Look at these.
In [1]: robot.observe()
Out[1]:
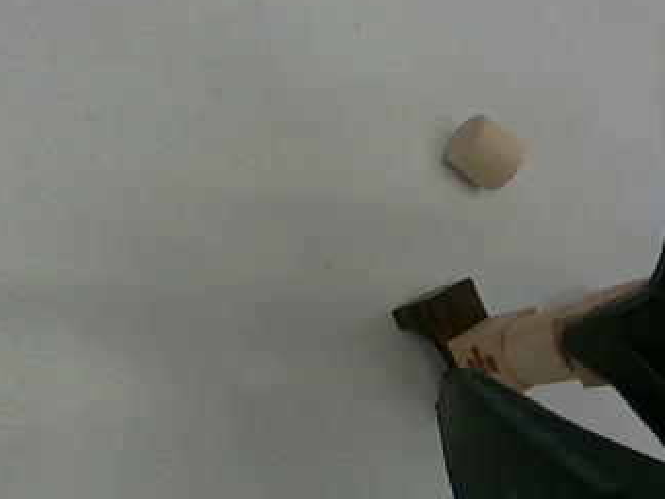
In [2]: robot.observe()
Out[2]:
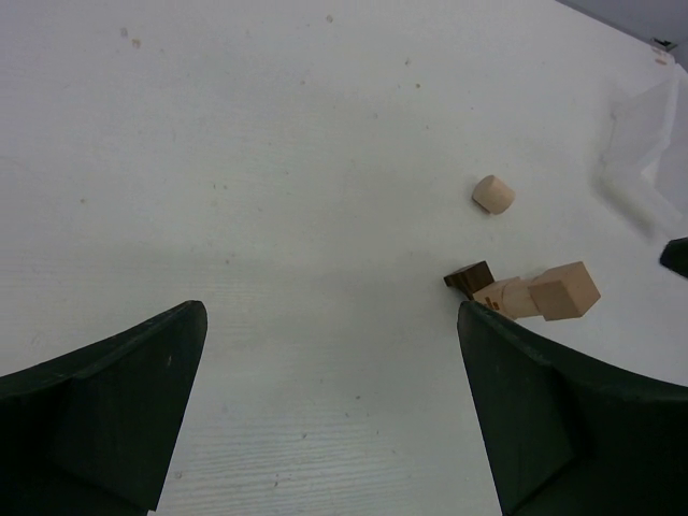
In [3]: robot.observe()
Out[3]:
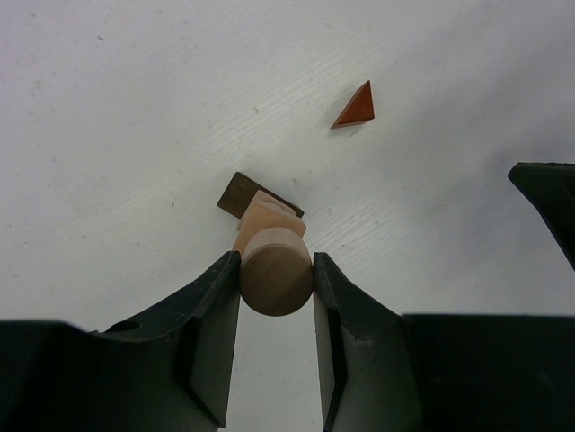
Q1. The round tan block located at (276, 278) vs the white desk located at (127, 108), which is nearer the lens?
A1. the round tan block

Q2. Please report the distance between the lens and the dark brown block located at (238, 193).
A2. 26.3 cm

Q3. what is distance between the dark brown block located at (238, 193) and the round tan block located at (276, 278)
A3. 13.9 cm

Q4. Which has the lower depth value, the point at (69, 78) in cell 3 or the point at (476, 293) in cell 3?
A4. the point at (69, 78) in cell 3

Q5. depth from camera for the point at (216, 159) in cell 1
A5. 36.5 cm

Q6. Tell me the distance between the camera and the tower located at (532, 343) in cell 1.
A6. 33.5 cm

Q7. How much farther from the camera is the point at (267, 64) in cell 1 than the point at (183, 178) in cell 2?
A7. 8.7 cm

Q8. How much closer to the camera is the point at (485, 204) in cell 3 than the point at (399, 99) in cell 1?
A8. 11.6 cm

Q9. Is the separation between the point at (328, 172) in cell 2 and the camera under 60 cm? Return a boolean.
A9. true

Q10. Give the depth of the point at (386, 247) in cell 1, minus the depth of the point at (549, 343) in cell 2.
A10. 30.6 cm

